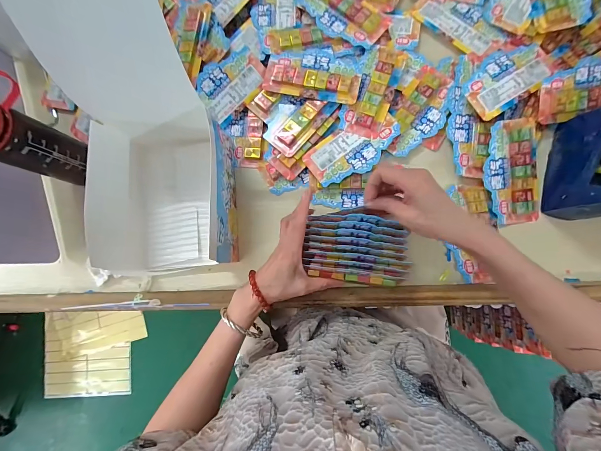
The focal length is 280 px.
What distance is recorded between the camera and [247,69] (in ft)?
1.421

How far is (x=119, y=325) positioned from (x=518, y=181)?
1.295 m

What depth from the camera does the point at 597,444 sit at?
0.191 metres

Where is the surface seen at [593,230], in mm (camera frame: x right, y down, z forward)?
(415, 7, 395)

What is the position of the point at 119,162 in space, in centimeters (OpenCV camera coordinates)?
(-26.1, -9.1, 40.1)

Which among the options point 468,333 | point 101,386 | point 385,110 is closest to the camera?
point 385,110

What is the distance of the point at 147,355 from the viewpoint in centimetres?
112.7

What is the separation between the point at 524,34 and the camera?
1.378 feet

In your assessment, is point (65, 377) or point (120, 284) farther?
point (65, 377)

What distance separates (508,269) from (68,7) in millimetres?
582

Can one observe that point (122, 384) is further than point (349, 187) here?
Yes

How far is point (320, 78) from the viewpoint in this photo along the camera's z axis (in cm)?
41.8

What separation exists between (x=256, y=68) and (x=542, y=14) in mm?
432

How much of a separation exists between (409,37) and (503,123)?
0.646 ft

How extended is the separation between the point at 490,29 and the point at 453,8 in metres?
0.067

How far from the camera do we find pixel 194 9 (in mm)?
440

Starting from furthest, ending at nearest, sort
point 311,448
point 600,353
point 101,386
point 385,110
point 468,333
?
point 101,386 > point 468,333 > point 385,110 > point 600,353 > point 311,448

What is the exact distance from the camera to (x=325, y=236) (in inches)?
14.93

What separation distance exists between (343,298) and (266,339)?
0.455 feet

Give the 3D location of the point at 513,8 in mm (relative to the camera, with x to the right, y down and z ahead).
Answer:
(326, -332, 426)

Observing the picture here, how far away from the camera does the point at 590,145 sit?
365 millimetres

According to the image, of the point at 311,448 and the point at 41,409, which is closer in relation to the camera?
the point at 311,448

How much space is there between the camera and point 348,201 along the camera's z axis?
432 mm
